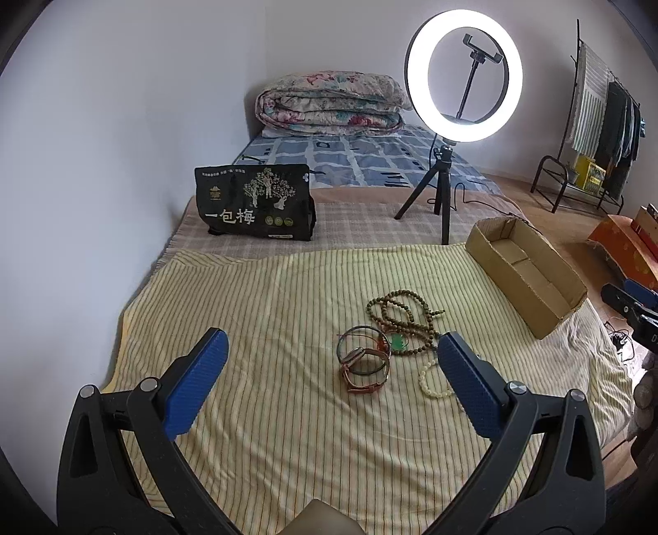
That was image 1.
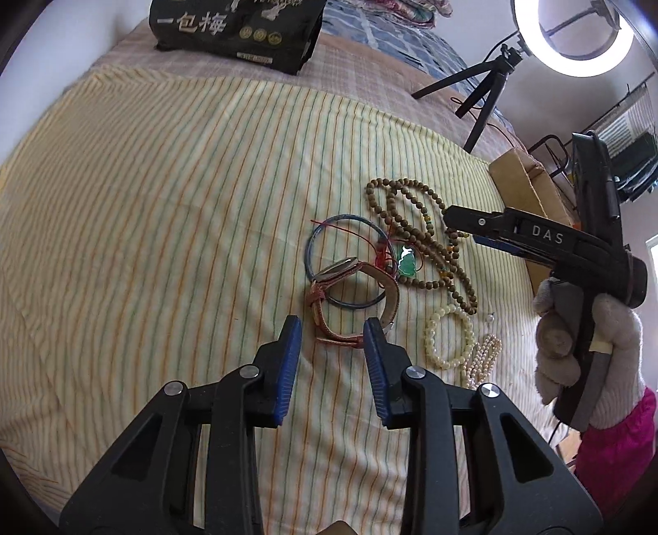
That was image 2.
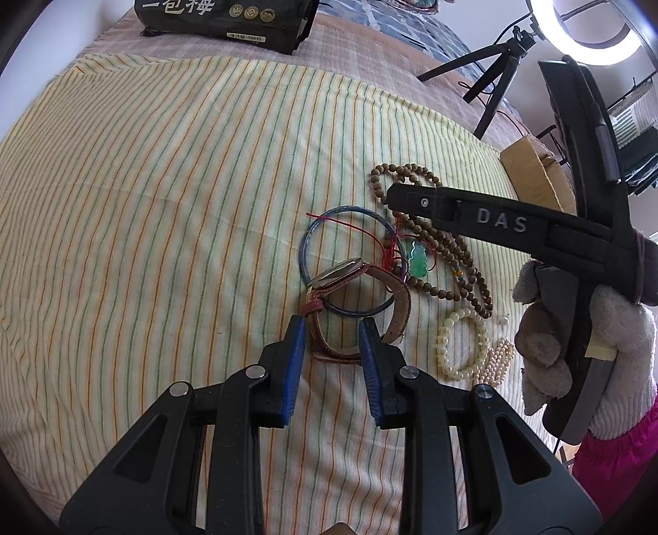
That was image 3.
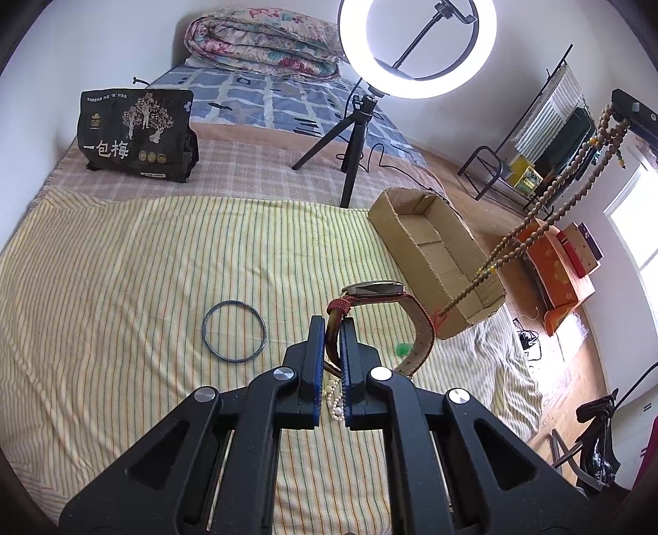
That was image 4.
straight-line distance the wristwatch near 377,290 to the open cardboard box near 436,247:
39.8 centimeters
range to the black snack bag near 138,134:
26.1 centimeters
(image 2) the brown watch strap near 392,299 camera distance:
17.2 centimeters
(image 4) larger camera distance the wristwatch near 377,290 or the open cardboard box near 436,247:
the open cardboard box
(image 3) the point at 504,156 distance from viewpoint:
28.7 centimeters
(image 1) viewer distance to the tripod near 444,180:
44.6 centimeters
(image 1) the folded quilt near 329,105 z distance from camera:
101.9 centimeters
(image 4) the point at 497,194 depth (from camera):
205.9 centimeters
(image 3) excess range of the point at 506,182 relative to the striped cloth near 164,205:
15.6 centimeters
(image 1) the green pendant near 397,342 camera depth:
32.6 centimeters
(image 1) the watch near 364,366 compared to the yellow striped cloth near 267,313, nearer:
the watch
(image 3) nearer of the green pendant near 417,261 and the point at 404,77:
the green pendant near 417,261
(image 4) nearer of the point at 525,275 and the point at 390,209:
the point at 390,209
